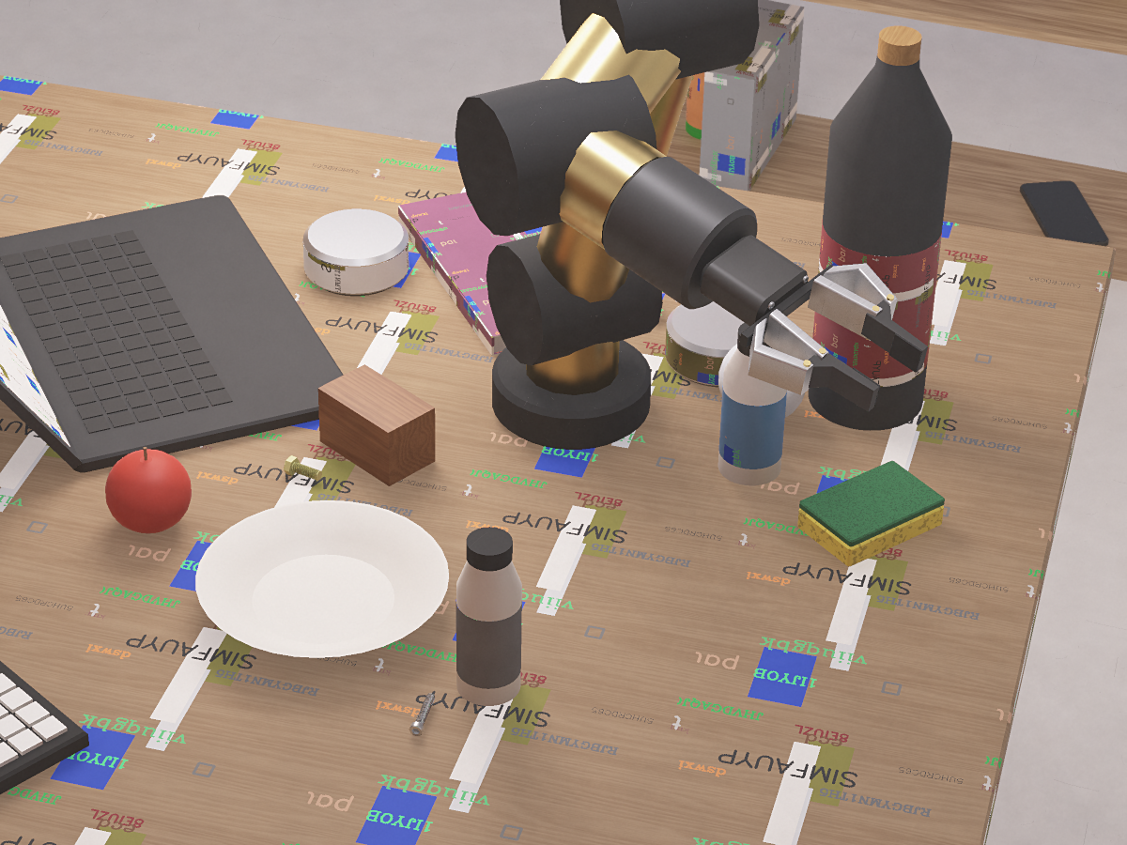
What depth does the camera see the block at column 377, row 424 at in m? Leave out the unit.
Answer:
2.10
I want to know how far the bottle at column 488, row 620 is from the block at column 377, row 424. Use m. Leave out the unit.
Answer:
0.27
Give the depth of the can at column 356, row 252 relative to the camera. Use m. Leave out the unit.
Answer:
2.32
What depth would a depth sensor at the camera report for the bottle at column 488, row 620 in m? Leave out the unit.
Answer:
1.88
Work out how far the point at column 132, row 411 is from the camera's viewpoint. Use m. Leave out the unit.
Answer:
2.17
